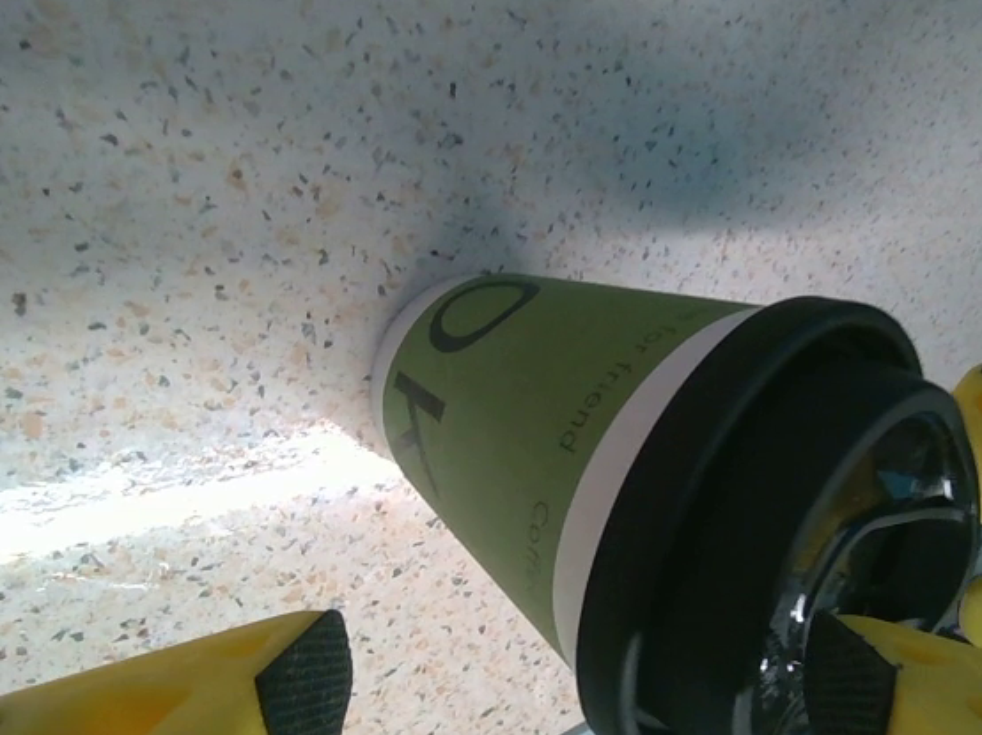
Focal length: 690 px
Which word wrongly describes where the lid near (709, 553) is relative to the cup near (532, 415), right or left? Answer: left
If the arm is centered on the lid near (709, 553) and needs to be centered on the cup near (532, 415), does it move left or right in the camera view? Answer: left
